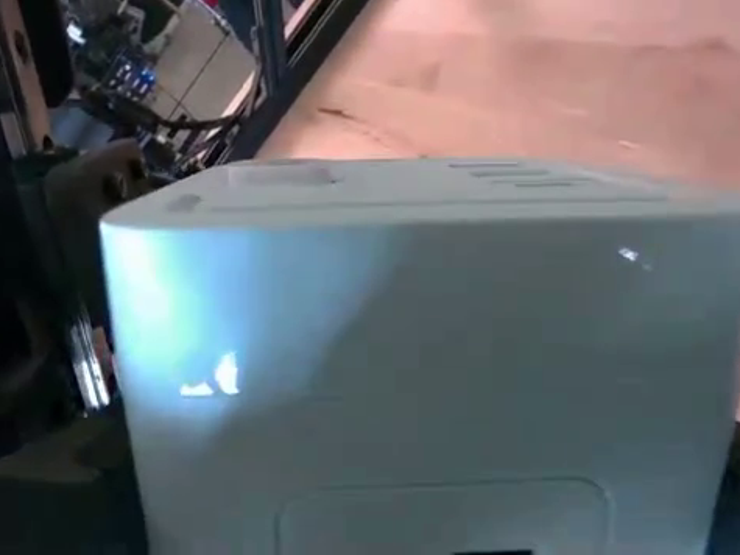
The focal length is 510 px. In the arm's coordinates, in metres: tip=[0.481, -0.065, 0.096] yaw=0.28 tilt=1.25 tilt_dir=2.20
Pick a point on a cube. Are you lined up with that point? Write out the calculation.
Cube: pixel (436, 353)
Going straight down, the gripper lands at: (596, 483)
Error right in the picture ≈ 0.038 m (measured parallel to the ground, though from here the point appears left of the landing spot)
Error up in the picture ≈ -0.035 m (measured parallel to the ground, though from here the point appears above the landing spot)
Picture right, in the arm's axes = (cos(yaw), sin(yaw)) = (cos(0.28), sin(0.28)) = (0.961, 0.276)
Picture up, in the arm's axes = (-sin(yaw), cos(yaw)) = (-0.276, 0.961)
Move = error right × picture right + error up × picture up = 0.038 × (0.961, 0.276) + (-0.035) × (-0.276, 0.961) = (0.046, -0.023) m
Goal = tip + move = (0.481, -0.065) + (0.046, -0.023) = (0.527, -0.088) m
Length of the move = √(0.046² + (-0.023)²) = 0.051 m
Lined up (within 0.02 m)? 0.051 ≥ 0.02, so no
